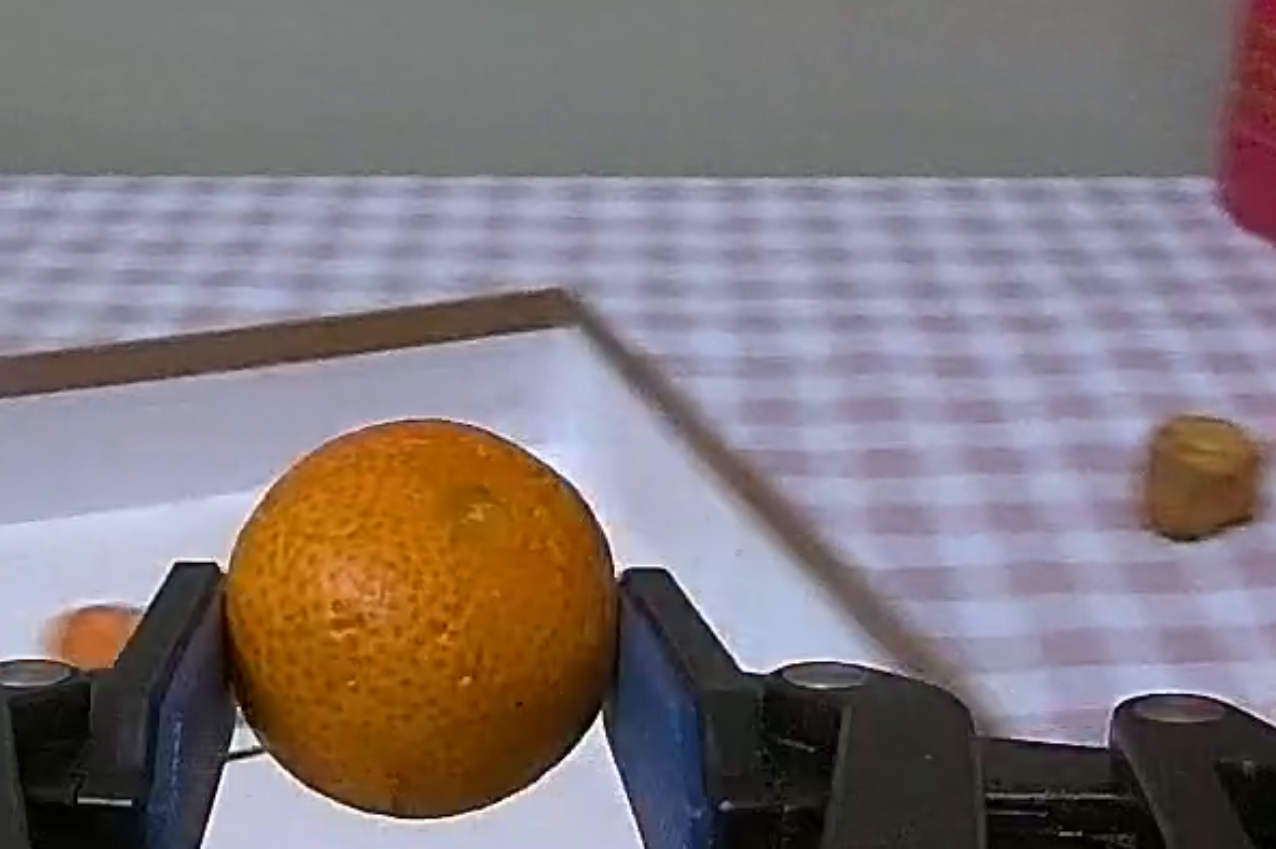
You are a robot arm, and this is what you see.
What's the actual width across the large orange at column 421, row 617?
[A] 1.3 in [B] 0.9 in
A
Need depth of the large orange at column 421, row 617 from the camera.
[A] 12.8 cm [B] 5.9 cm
A
